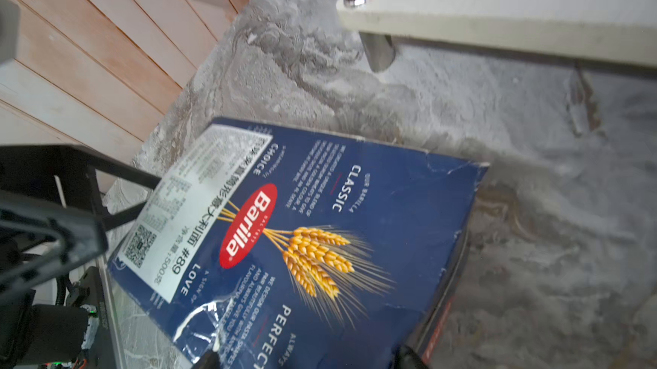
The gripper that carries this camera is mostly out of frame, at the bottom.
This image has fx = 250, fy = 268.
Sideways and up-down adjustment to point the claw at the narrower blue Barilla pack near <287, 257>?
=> left: 10 mm and up: 15 mm
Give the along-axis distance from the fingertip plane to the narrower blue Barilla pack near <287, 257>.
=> 45 mm
